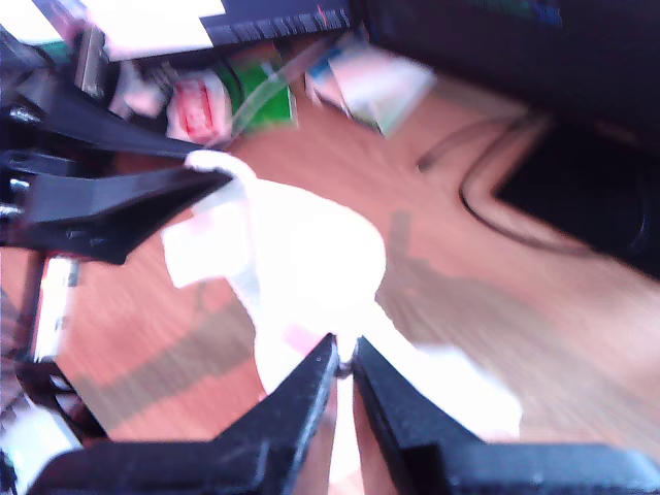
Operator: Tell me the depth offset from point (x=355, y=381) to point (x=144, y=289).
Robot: Approximately 18.5 inches.
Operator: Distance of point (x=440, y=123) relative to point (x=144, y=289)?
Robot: I get 16.5 inches.
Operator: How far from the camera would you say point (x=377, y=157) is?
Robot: Point (x=377, y=157) sits about 22.7 inches away.
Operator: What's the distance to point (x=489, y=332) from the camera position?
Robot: About 17.1 inches from the camera.
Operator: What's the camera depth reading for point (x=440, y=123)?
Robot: 22.6 inches.
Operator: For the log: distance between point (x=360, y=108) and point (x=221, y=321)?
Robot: 12.1 inches or so.
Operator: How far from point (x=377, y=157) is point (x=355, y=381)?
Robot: roughly 19.2 inches
